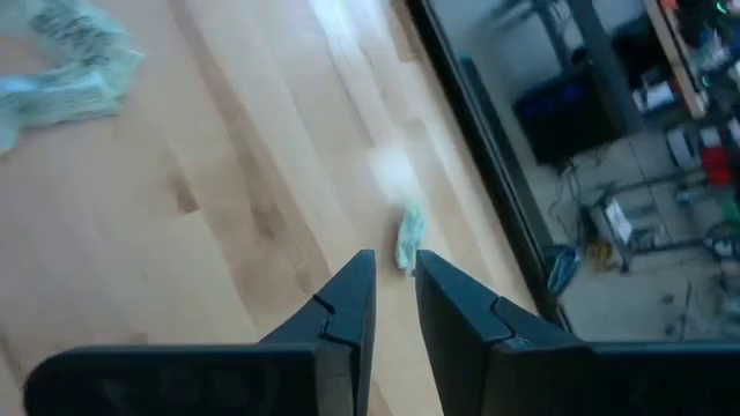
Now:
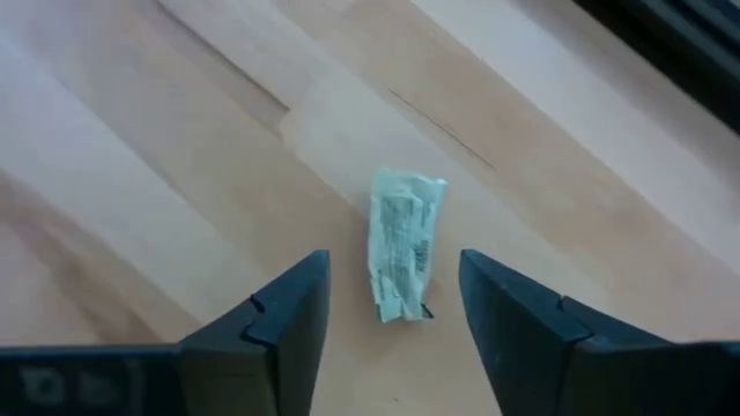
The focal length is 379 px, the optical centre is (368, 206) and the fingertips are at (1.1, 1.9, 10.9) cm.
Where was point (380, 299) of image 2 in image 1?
[398, 259]
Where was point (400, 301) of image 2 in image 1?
[407, 260]
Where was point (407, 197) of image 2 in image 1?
[414, 214]
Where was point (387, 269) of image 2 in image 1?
[403, 245]
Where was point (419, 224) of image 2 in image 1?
[418, 230]
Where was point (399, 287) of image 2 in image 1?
[407, 252]
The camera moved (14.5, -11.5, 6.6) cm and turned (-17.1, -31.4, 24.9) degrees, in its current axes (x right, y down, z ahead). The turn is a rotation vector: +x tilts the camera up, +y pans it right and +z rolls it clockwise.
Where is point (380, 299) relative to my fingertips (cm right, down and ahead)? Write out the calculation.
In image 1: (398, 259)
Lens distortion: small
Corrected for the turn = (398, 259) rotated by (17.1, 31.4, -24.9) degrees = (637, 68)
Shift in x = 637 − 380 = 257 px
Pixels from centre = 637 − 368 = 269 px
Depth = (focal length × move right − pixels from centre × move ahead) ÷ shift = (379 × 14.5 − 269 × 6.6) ÷ 257 = (5495.5 − 1775.4) ÷ 257 = 3720.1 ÷ 257 = 14.5 cm
Right of the camera = (x − centre x) × depth ÷ focal length = (380 − 368) × 14.5 ÷ 379 = 0.5 cm
Down from the camera = (y − centre y) × depth ÷ focal length = (299 − 206) × 14.5 ÷ 379 = 3.6 cm
From the fingertips = (right, down, depth) − fingertips = (0.5, 3.6, 14.5) − (1.1, 1.9, 10.9) = (-0.6, 1.7, 3.6) cm
Would closing now pinch that exact spot? no
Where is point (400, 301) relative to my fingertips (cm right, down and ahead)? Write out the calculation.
In image 1: (407, 260)
Lens distortion: small
Corrected for the turn = (407, 260) rotated by (17.1, 31.4, -24.9) degrees = (651, 64)
Shift in x = 651 − 400 = 251 px
Pixels from centre = 651 − 368 = 283 px
Depth = (focal length × move right − pixels from centre × move ahead) ÷ shift = (379 × 14.5 − 283 × 6.6) ÷ 251 = (5495.5 − 1867.8) ÷ 251 = 3627.7 ÷ 251 = 14.5 cm
Right of the camera = (x − centre x) × depth ÷ focal length = (400 − 368) × 14.5 ÷ 379 = 1.2 cm
Down from the camera = (y − centre y) × depth ÷ focal length = (301 − 206) × 14.5 ÷ 379 = 3.6 cm
From the fingertips = (right, down, depth) − fingertips = (1.2, 3.6, 14.5) − (1.1, 1.9, 10.9) = (0.1, 1.7, 3.6) cm
Would closing now pinch that exact spot? no
